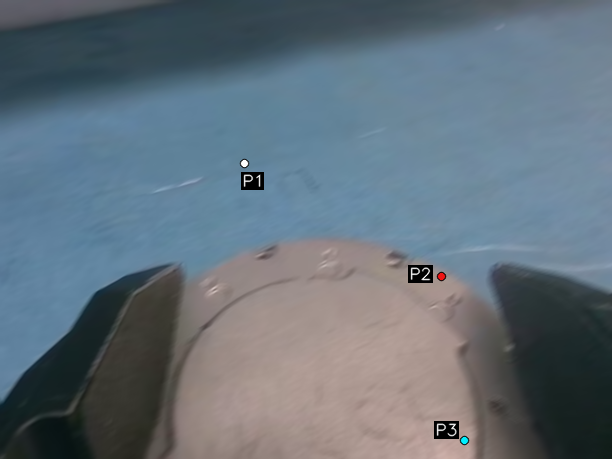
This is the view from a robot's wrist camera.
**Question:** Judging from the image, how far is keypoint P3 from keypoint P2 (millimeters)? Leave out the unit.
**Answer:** 40

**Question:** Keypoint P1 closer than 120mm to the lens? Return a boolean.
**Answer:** false

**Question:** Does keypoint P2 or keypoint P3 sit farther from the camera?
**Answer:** keypoint P2

